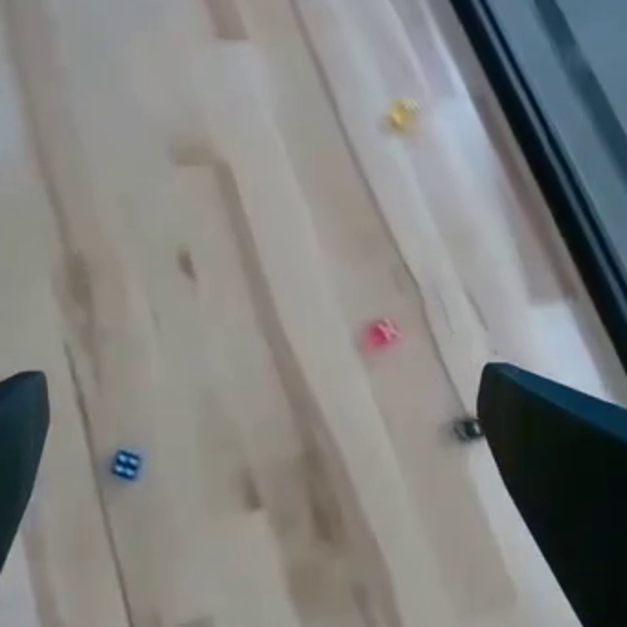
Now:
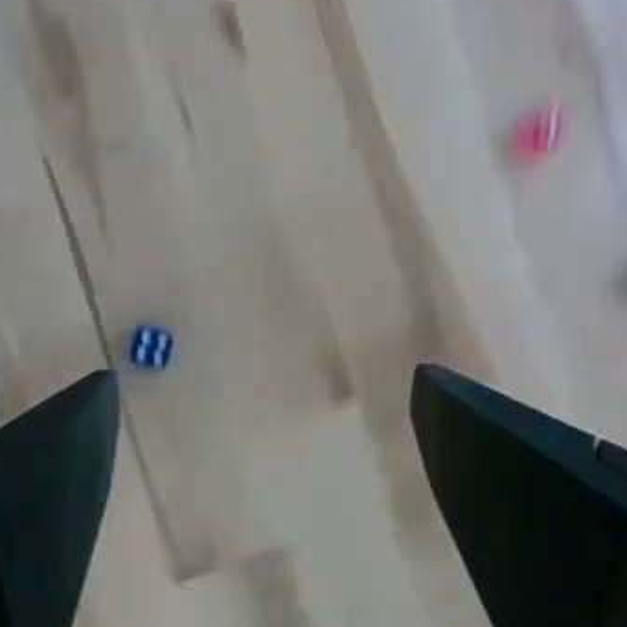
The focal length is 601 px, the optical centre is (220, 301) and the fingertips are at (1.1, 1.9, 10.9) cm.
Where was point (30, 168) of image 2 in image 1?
[53, 349]
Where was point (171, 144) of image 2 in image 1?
[146, 336]
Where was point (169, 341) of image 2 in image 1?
[138, 461]
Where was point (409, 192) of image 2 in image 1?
[298, 368]
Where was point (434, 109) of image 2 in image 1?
[314, 315]
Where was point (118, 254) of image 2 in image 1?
[108, 404]
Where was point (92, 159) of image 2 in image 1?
[93, 343]
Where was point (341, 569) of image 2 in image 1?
out of view
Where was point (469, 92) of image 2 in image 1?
[337, 306]
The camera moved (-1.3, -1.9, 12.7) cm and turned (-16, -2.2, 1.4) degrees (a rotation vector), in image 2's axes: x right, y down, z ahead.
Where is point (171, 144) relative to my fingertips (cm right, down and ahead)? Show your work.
In image 1: (146, 336)
Lens distortion: small
With the camera's turn undone = (146, 336) rotated by (16, 2.2, -1.4) degrees = (167, 168)
Disparity in y = 168 − 144 = 24 px
Pixels from centre = 168 − 301 = -133 px
Depth = (focal length × move down − pixels from centre × move ahead) / disparity = (601 × (-1.9) − (-133) × 12.7) / 24 = (-1141.9 − (-1689.1)) / 24 = 547.2 / 24 = 22.8 cm
Right of the camera = (x − centre x) × depth / focal length = (171 − 220) × 22.8 / 601 = -1.9 cm
Down from the camera = (y − centre y) × depth / focal length = (144 − 301) × 22.8 / 601 = -6.0 cm
Offset = (right, down, depth) − fingertips = (-1.9, -6.0, 22.8) − (1.1, 1.9, 10.9) = (-3.0, -7.9, 11.9) cm
Between the fingers? no
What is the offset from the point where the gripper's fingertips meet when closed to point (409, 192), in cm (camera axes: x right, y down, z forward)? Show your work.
In image 1: (298, 368)
Lens distortion: small
With the camera's turn undone = (298, 368) rotated by (16, 2.2, -1.4) degrees = (322, 197)
Disparity in x = 322 − 409 = -87 px
Pixels from centre = 322 − 220 = 102 px
Depth = (focal length × move right − pixels from centre × move ahead) / disparity = (601 × (-1.3) − 102 × 12.7) / (-87) = (-781.3 − 1295.4) / (-87) = -2076.7 / (-87) = 23.9 cm
Right of the camera = (x − centre x) × depth / focal length = (409 − 220) × 23.9 / 601 = 7.5 cm
Down from the camera = (y − centre y) × depth / focal length = (192 − 301) × 23.9 / 601 = -4.3 cm
Offset = (right, down, depth) − fingertips = (7.5, -4.3, 23.9) − (1.1, 1.9, 10.9) = (6.4, -6.2, 13.0) cm
Between the fingers? no
